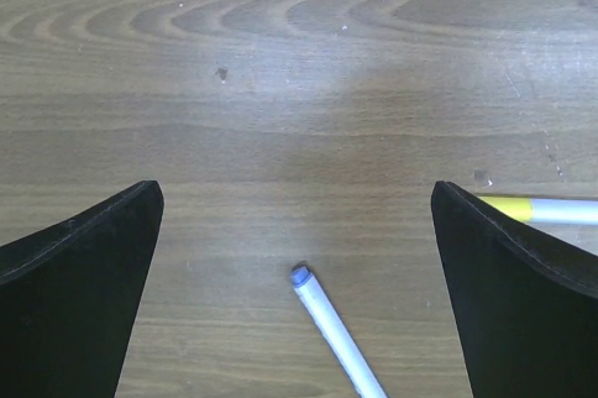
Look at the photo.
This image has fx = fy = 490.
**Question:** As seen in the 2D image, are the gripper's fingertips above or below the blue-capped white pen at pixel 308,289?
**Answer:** Above.

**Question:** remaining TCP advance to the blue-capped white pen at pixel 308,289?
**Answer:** Roughly 2.1cm.

